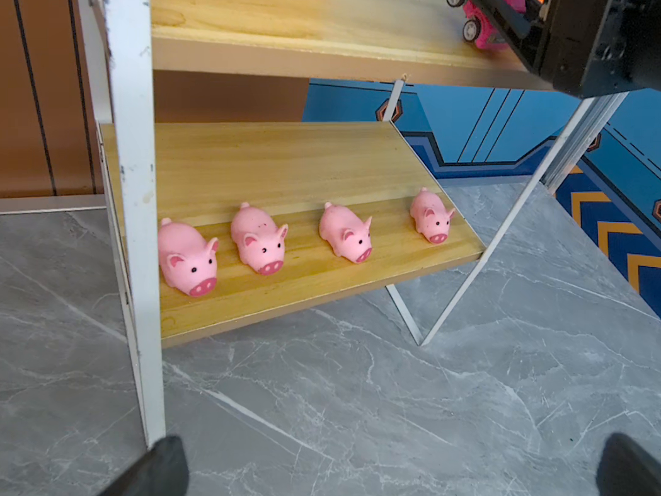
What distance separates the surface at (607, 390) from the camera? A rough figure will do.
53 centimetres.
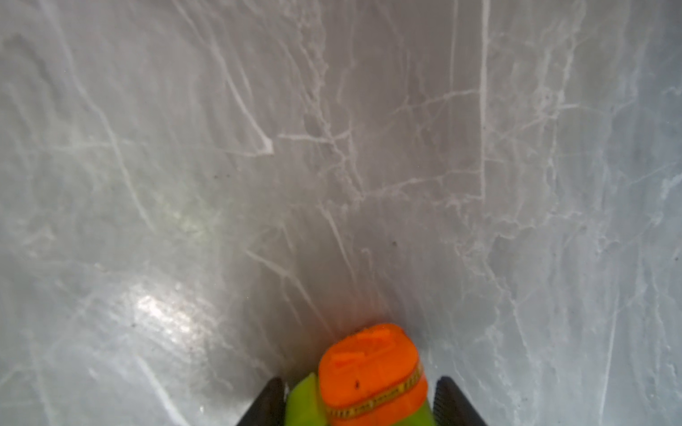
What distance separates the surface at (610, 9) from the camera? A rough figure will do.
9 centimetres.
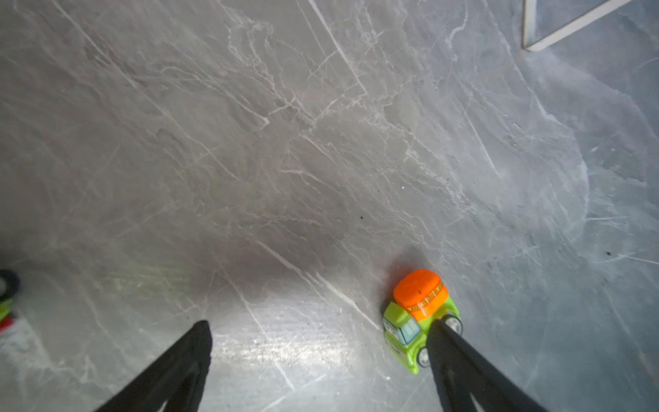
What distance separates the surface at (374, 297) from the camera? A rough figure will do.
16 centimetres.
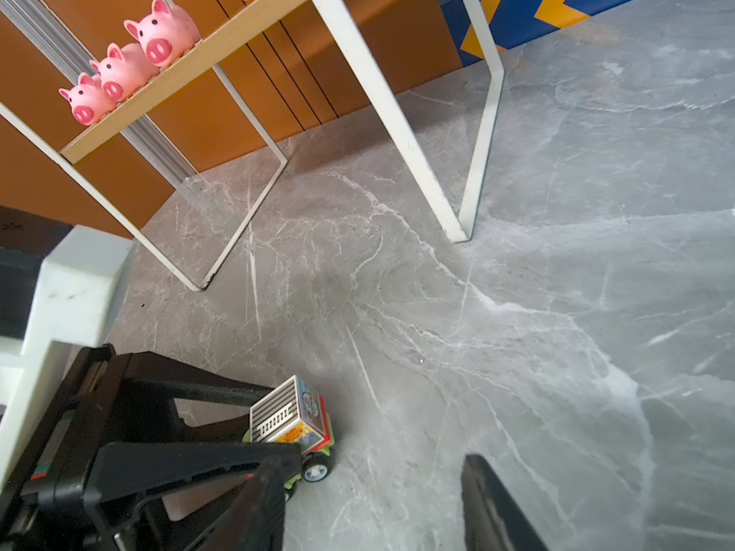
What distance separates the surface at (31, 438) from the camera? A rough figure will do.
16 centimetres.
